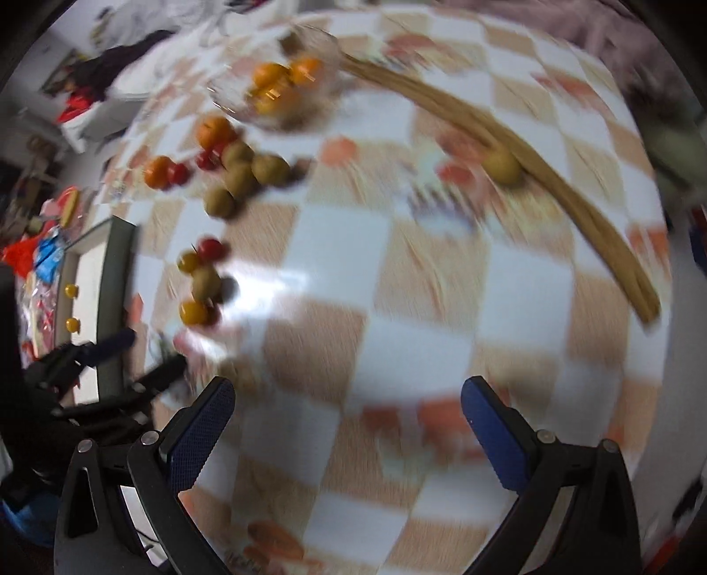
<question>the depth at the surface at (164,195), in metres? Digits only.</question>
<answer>0.23</answer>
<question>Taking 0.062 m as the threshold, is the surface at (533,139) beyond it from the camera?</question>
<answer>yes</answer>
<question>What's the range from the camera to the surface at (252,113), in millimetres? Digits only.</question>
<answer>169</answer>
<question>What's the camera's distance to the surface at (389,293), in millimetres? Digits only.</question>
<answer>164</answer>
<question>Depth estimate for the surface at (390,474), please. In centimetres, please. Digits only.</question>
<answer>15</answer>
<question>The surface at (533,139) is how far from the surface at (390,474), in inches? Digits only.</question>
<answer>11</answer>
